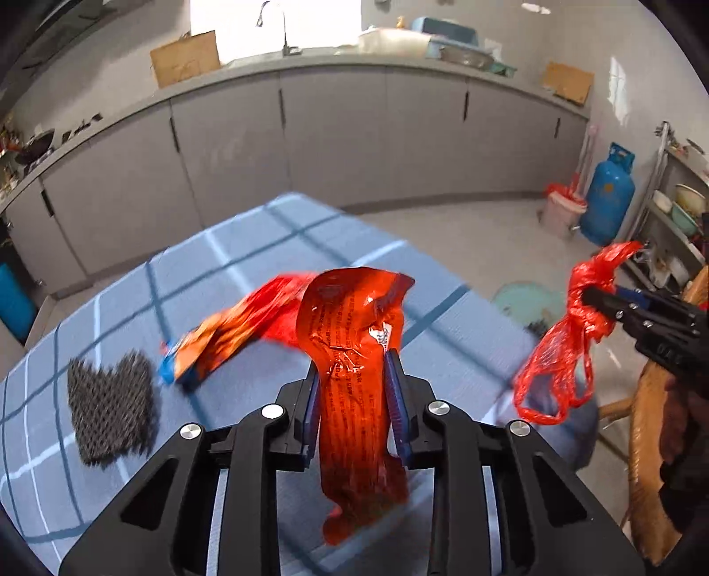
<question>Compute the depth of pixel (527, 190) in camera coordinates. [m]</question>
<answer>1.462 m</answer>
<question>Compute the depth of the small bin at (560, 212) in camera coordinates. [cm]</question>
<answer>111.3 cm</answer>
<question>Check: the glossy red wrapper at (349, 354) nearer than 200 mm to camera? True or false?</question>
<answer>True</answer>
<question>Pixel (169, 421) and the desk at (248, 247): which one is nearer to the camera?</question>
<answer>Pixel (169, 421)</answer>
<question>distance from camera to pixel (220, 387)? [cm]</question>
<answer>21.1 cm</answer>
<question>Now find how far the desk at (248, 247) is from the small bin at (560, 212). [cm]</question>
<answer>152.2 cm</answer>
